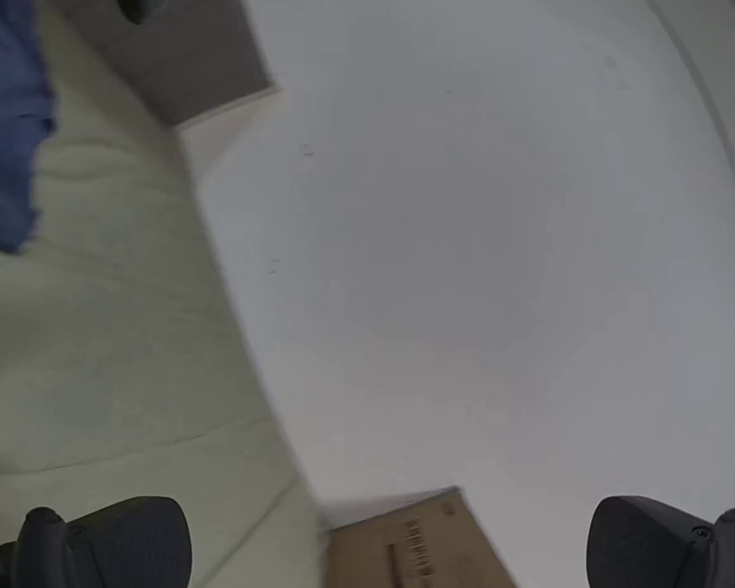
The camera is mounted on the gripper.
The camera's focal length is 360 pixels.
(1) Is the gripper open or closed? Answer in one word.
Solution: Open
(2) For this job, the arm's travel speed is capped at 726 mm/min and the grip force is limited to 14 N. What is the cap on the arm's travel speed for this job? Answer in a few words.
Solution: 726 mm/min
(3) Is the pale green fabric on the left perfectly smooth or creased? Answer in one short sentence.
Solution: The pale green fabric is creased.
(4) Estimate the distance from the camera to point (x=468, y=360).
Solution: About 112.3 cm.
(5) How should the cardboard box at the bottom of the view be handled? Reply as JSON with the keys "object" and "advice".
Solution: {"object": "cardboard box", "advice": "Bring more of it into view before choosing a grip, then hold it gently so the card is not crushed."}
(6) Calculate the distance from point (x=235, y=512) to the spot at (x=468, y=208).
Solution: About 107.7 cm.
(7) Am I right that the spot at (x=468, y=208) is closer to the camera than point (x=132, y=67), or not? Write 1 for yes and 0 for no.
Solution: 0
